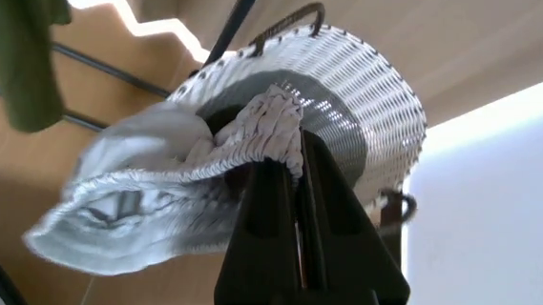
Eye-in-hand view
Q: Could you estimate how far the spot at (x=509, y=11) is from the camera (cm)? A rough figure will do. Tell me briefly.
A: 66 cm, roughly.
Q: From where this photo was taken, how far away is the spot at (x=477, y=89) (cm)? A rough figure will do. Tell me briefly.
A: About 86 cm from the camera.
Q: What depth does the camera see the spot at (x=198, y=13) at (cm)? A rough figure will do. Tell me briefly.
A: 82 cm, roughly.
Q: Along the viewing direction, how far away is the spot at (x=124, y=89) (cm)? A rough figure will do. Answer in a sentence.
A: The camera is 76 cm from the spot at (x=124, y=89).
